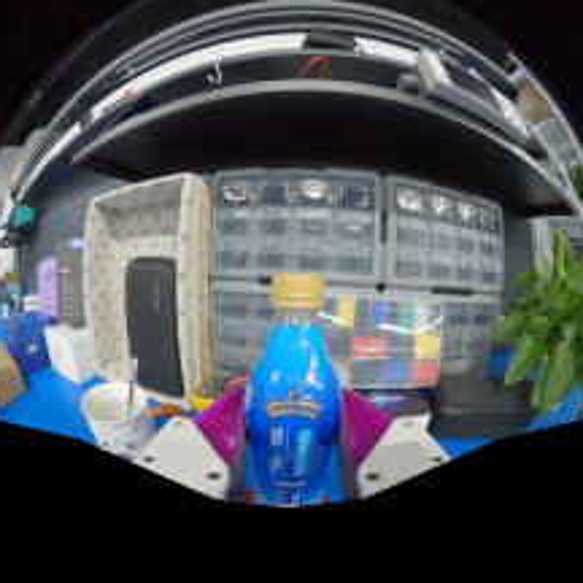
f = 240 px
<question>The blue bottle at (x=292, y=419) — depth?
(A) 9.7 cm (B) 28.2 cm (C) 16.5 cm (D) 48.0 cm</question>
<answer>(A)</answer>
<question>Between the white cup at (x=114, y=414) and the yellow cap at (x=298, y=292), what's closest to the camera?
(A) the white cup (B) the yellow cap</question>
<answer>(B)</answer>
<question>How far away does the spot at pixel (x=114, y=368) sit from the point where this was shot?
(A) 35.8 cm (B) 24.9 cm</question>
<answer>(A)</answer>
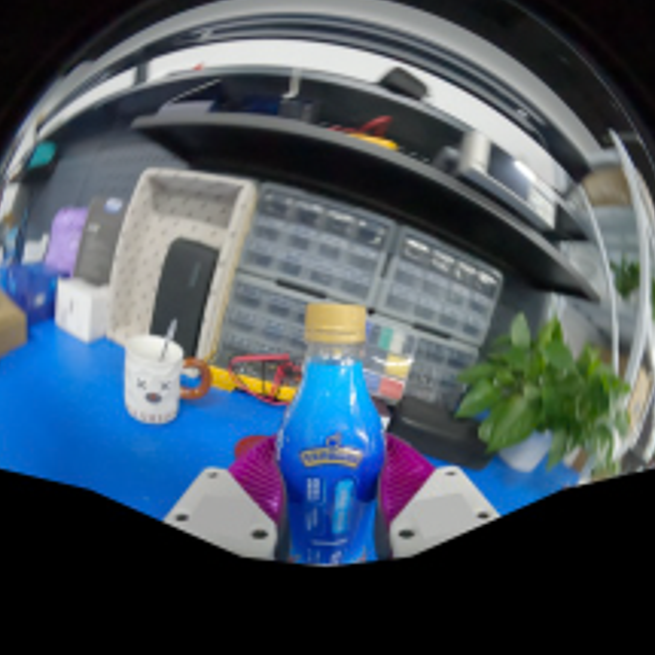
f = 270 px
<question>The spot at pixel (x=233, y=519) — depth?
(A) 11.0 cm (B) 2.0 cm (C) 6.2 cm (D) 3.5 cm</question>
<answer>(C)</answer>
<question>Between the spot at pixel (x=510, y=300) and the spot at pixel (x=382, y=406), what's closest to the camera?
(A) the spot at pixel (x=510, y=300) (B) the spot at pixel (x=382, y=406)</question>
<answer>(B)</answer>
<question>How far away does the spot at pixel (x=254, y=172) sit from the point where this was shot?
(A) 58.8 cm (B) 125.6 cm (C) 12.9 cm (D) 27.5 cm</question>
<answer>(A)</answer>
